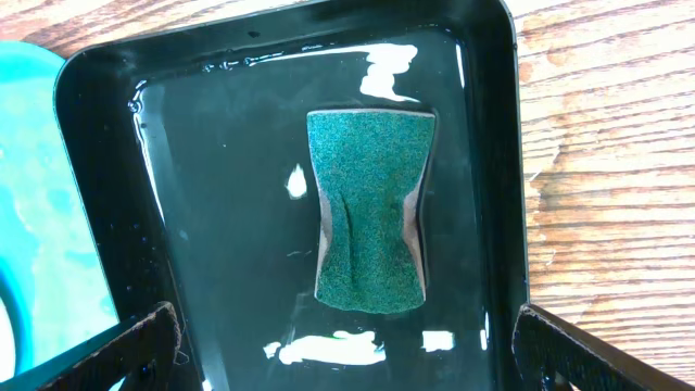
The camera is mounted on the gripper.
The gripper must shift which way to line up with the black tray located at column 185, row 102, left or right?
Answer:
left
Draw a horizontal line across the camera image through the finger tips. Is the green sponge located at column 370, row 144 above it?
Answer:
yes
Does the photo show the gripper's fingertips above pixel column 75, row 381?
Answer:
yes
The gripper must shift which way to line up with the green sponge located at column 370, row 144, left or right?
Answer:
right
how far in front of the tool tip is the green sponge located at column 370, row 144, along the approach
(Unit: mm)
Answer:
73 mm
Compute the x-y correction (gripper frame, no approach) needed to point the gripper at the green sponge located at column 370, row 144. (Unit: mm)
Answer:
right 11 mm and up 28 mm
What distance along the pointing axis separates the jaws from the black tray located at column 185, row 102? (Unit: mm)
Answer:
112 mm
